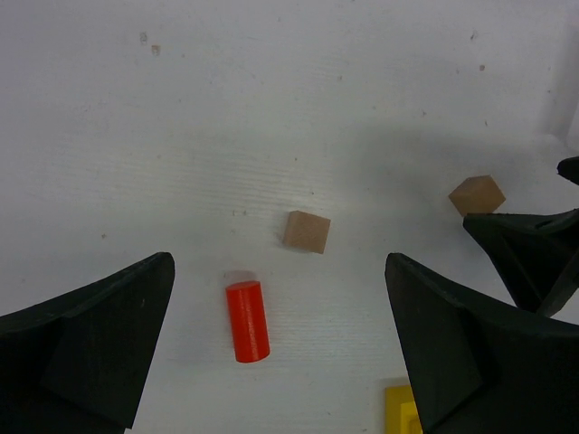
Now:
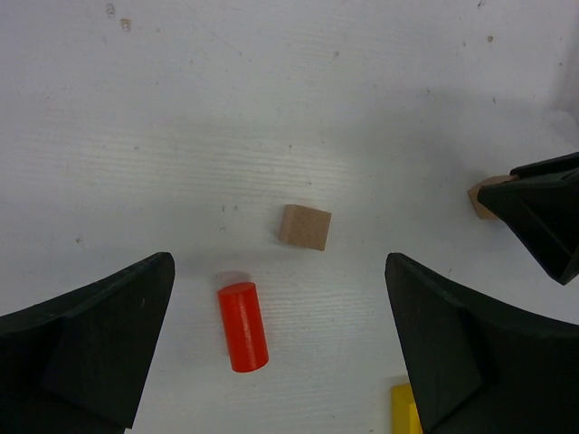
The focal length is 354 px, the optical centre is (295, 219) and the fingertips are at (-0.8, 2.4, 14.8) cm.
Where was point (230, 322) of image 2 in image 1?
[236, 316]
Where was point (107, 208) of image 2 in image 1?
[130, 209]
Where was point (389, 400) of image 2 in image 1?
[382, 401]
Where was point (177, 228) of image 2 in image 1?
[191, 229]
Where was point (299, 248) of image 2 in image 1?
[300, 251]
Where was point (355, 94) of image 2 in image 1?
[355, 114]
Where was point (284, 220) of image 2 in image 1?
[288, 225]
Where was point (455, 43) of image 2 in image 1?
[449, 71]
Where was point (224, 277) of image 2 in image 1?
[232, 275]
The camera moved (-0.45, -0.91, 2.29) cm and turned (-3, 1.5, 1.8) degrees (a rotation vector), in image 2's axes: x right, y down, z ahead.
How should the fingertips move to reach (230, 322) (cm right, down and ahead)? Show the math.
In image 1: (236, 316)
Lens distortion: small
Without the rotation = (236, 316) rotated by (3, -1.5, -1.8) degrees = (230, 299)
Parallax in y = 299 - 322 = -23 px
Pixels from centre = 299 - 219 = 80 px
Depth = (focal length * move down - pixels from centre * move ahead) / parallax = (354 * (-0.91) - 80 * 2.29) / (-23) = (-322.14 - 183.2) / (-23) = -505.34 / (-23) = 22.0 cm
Right of the camera = (x - centre x) * depth / focal length = (230 - 295) * 22.0 / 354 = -4.0 cm
Down from the camera = (y - centre y) * depth / focal length = (322 - 219) * 22.0 / 354 = 6.4 cm
From the fingertips = (right, down, depth) - fingertips = (-4.0, 6.4, 22.0) - (-0.8, 2.4, 14.8) = (-3.2, 4.0, 7.2) cm
Would the fingertips close on that exact spot? no
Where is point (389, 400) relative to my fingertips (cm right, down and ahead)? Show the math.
In image 1: (382, 401)
Lens distortion: small
Without the rotation = (382, 401) rotated by (3, -1.5, -1.8) degrees = (375, 375)
Parallax in y = 375 - 400 = -25 px
Pixels from centre = 375 - 219 = 156 px
Depth = (focal length * move down - pixels from centre * move ahead) / parallax = (354 * (-0.91) - 156 * 2.29) / (-25) = (-322.14 - 357.24) / (-25) = -679.38 / (-25) = 27.2 cm
Right of the camera ≈ 7.3 cm
Down from the camera ≈ 14.1 cm
From the fingertips = (right, down, depth) - fingertips = (7.3, 14.1, 27.2) - (-0.8, 2.4, 14.8) = (8.1, 11.7, 12.4) cm
Would the fingertips close on that exact spot? no
